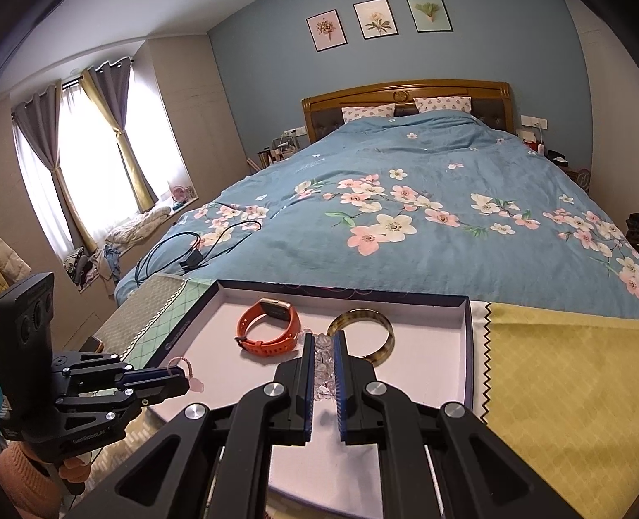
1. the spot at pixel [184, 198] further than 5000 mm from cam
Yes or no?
No
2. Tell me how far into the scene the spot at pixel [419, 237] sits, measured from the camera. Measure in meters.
Around 0.463 m
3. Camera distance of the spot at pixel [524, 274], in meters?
Around 0.321 m
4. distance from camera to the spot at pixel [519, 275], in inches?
Around 12.7 in
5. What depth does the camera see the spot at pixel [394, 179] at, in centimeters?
Around 74.3 cm
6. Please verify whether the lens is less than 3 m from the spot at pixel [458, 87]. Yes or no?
Yes
